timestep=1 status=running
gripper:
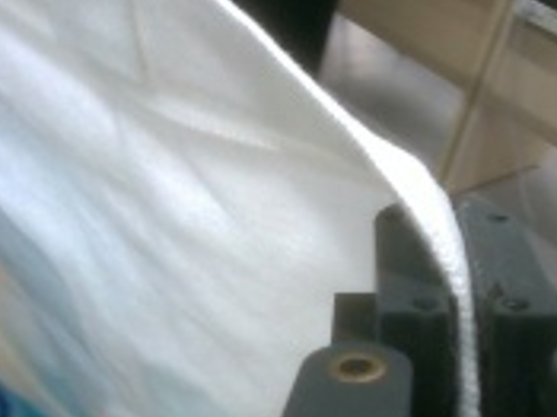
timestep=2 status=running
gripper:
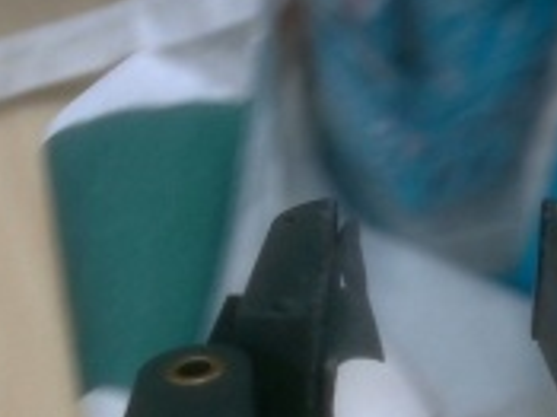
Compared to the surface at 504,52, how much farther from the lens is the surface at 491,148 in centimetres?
3 centimetres
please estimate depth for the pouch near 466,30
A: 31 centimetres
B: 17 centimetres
B
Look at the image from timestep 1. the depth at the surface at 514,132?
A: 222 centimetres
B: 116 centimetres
A
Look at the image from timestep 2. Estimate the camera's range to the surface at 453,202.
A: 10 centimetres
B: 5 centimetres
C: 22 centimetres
C
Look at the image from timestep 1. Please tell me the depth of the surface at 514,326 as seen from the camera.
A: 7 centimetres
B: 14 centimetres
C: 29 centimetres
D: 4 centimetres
A
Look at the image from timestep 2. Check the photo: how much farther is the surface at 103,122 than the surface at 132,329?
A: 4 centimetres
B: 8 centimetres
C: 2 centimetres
A
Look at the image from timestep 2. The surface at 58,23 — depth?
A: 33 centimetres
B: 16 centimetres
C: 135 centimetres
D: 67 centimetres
A
